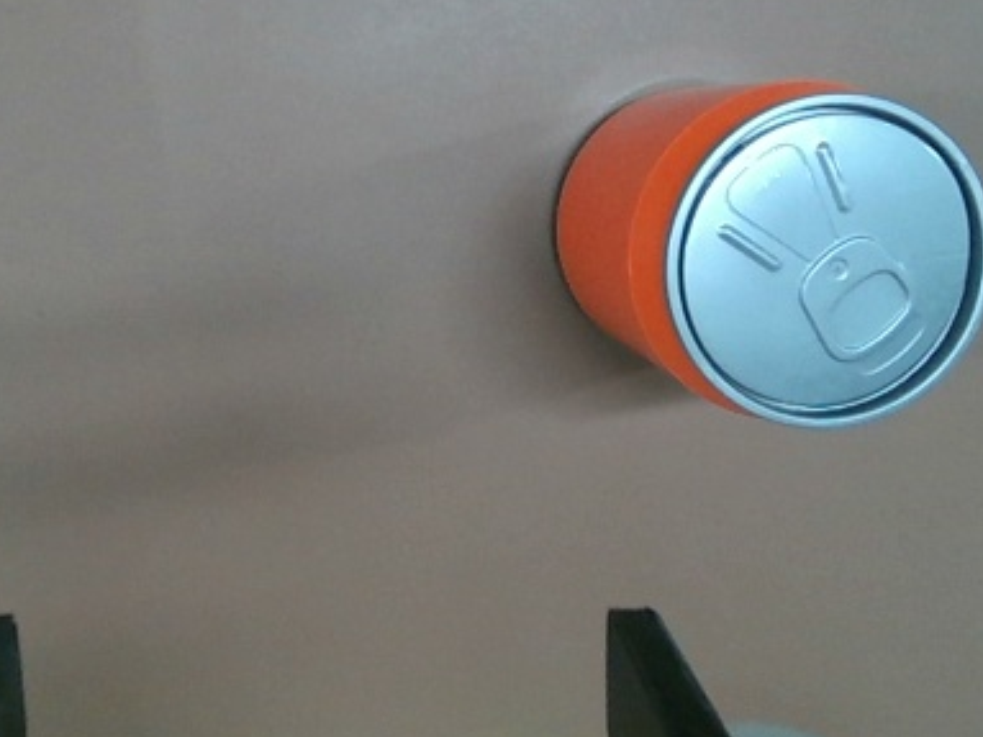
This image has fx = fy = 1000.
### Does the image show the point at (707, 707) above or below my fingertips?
In the image, the point at (707, 707) is below the fingertips.

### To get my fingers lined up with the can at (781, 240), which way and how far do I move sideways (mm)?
208 mm to the right to line up with the can at (781, 240).

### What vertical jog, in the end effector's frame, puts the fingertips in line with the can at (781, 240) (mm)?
For the arm to point straight at the can at (781, 240), its up/down shift in the gripper frame is 34 mm up.

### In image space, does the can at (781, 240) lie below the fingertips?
No.

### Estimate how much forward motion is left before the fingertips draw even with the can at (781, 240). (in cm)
Something like 32.2 cm.

